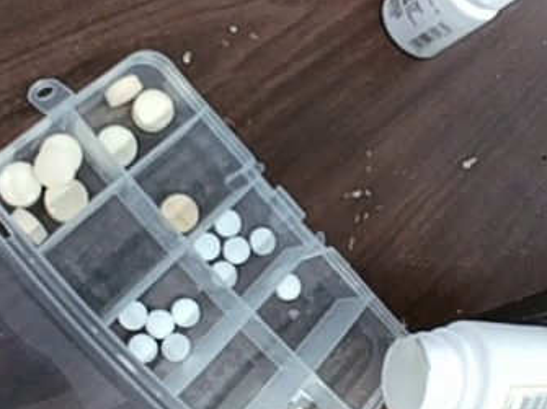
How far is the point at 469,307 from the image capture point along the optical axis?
206 millimetres

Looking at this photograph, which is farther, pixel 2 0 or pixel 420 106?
pixel 420 106

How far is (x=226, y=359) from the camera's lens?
0.528ft

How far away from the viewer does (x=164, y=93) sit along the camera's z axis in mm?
165

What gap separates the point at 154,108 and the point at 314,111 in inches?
2.35

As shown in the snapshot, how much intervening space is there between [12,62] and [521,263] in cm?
21.4

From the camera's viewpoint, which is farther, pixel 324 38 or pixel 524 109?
pixel 524 109

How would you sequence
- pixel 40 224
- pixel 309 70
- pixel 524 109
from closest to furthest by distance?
pixel 40 224 → pixel 309 70 → pixel 524 109

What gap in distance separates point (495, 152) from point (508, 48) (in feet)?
0.209

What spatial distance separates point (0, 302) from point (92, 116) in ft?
0.198

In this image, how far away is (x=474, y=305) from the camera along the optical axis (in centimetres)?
20.7

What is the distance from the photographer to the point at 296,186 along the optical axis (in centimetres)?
18.4

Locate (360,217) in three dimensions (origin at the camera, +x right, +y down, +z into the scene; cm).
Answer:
(3.0, 0.5, 19.2)

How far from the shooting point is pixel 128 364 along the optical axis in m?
0.145

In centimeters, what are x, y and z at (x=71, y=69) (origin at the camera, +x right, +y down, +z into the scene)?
(-6.3, -4.1, 15.8)

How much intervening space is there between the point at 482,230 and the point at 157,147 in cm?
13.6

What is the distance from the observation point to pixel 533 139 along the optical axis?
0.245 m

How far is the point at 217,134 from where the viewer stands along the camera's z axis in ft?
0.535

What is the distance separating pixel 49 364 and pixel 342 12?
16.6 centimetres

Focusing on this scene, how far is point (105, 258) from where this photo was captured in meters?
0.151

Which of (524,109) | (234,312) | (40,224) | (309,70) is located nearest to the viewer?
(40,224)

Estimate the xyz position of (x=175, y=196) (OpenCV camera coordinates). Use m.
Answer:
(-0.029, -0.002, 0.161)

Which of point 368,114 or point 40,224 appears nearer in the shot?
point 40,224
